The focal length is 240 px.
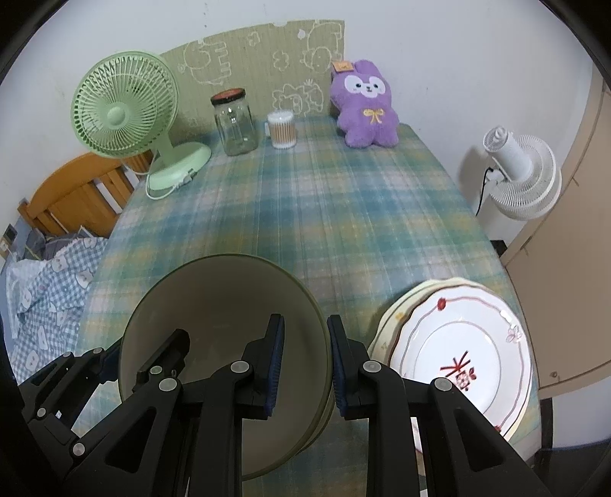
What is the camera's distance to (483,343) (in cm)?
19.1

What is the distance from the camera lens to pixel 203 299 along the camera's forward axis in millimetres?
150

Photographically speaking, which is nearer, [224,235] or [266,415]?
[266,415]

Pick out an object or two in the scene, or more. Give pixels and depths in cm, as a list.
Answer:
- stacked plates (462, 355): 19.1 cm

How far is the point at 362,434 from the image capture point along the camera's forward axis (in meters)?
0.185

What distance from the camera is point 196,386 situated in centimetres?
6.9

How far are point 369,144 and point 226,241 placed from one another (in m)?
0.348

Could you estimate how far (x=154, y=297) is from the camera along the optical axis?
0.132m

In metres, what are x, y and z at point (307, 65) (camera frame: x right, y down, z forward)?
(0.009, -0.453, 0.404)

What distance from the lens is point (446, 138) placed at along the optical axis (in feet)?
1.837

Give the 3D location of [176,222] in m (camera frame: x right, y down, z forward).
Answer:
(-0.223, -0.068, 0.366)

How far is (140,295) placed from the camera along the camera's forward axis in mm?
291

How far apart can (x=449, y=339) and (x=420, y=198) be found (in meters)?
0.245

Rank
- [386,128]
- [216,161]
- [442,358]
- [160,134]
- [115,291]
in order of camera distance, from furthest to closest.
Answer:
[216,161], [386,128], [160,134], [115,291], [442,358]

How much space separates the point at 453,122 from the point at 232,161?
634mm

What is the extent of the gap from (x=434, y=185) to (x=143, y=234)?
1.792ft

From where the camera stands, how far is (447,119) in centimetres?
50.2

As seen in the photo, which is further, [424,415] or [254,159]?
[254,159]
